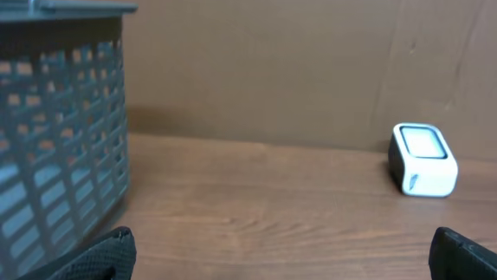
left or right from the gripper to the grey plastic basket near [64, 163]:
left
jaw tips to the grey plastic basket forward along the approach axis:
16.0 cm
